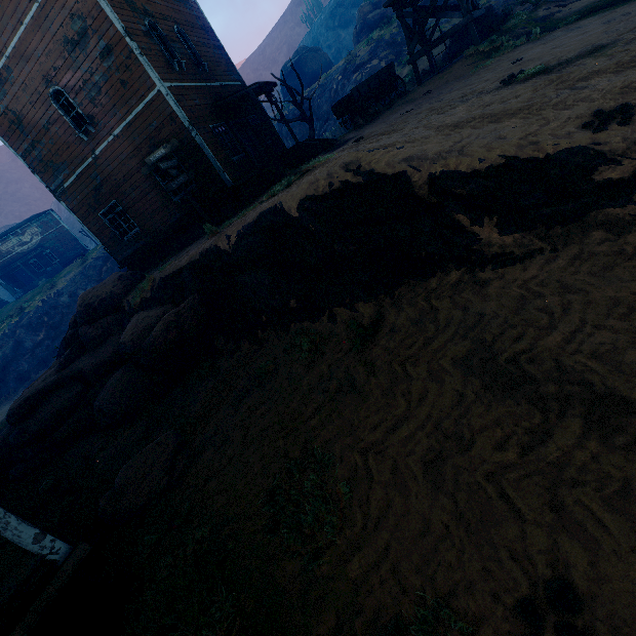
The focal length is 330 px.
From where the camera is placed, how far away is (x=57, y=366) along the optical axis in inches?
465

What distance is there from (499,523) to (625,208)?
4313 millimetres

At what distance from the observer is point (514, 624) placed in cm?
214

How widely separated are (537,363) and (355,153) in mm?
6386

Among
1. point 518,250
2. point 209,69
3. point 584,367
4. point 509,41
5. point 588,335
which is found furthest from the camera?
point 209,69

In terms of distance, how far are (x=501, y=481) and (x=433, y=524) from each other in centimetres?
69

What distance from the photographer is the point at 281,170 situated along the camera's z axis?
51.2 ft

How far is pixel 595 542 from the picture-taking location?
2227mm

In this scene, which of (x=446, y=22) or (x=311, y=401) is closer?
(x=311, y=401)

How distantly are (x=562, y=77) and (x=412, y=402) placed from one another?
8.61 m

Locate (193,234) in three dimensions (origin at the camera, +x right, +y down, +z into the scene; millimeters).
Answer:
(-5778, -3885, 15257)

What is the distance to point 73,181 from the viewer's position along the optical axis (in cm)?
1475

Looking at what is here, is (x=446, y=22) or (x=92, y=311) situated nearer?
(x=92, y=311)

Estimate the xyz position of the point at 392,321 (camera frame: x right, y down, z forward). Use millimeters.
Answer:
(1270, 60, 5582)

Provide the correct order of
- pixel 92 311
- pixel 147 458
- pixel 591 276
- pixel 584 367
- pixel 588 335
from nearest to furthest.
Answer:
pixel 584 367 < pixel 588 335 < pixel 591 276 < pixel 147 458 < pixel 92 311

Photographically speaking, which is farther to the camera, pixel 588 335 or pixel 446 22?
pixel 446 22

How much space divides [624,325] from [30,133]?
20138 mm

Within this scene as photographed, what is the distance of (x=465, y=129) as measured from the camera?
7.03 m

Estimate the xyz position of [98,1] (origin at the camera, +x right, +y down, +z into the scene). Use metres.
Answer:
(-7.17, -10.37, 10.73)

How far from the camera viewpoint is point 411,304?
558 centimetres

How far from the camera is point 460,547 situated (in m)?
2.62

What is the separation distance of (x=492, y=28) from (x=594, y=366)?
61.2ft

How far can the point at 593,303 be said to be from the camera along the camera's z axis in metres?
3.70
